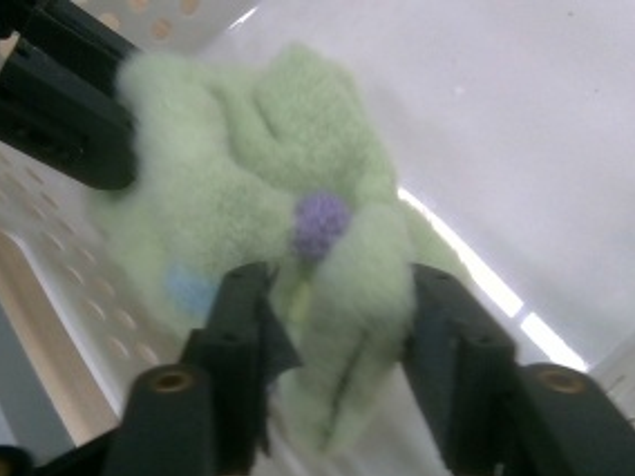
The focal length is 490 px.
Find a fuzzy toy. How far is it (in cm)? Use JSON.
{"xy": [264, 184], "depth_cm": 11.2}
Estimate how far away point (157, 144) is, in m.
0.10
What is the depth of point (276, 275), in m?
0.10
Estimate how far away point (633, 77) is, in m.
0.16
